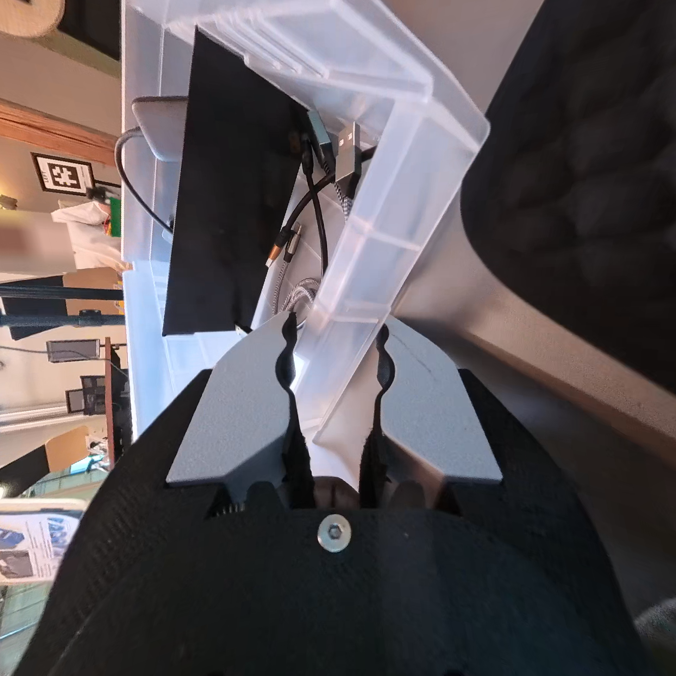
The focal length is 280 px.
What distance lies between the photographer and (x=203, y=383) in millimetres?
87

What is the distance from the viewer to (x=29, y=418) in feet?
14.155

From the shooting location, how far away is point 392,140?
0.276 feet

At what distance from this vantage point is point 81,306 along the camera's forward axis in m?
1.519

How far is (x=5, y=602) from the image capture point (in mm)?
4062

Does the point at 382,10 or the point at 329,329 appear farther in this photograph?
the point at 329,329

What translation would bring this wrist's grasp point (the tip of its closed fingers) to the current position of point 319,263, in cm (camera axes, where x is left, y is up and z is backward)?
(1.1, 3.9, -4.2)

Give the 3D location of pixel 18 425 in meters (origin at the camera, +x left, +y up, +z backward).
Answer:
(4.764, -1.301, -4.233)

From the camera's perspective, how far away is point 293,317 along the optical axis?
0.124 m

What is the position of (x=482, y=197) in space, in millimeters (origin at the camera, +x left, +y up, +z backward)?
(-46, 45, -90)

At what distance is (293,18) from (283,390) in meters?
0.107

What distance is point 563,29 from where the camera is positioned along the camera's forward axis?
0.072m

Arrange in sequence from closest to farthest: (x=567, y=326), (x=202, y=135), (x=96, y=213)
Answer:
(x=567, y=326), (x=202, y=135), (x=96, y=213)

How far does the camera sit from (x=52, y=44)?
259.1 cm

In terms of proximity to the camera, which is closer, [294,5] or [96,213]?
[294,5]

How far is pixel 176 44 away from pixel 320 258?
20.3 cm

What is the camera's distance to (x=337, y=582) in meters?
0.044

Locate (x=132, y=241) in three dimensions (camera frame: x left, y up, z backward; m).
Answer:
(0.234, 0.110, -0.322)

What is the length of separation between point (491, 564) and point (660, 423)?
65 millimetres

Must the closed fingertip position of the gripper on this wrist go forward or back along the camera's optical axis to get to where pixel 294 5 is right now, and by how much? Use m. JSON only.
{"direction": "back", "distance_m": 0.069}

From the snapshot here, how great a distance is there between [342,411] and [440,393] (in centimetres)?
9.9

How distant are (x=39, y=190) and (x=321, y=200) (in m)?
5.763

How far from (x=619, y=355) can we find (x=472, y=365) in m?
0.043

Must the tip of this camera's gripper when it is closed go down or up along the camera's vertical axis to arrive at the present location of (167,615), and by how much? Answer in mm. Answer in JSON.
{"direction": "down", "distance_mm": 50}

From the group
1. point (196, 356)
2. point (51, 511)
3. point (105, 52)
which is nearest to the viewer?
point (196, 356)

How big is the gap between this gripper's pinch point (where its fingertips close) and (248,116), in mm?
134

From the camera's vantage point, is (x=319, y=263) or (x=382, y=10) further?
(x=319, y=263)
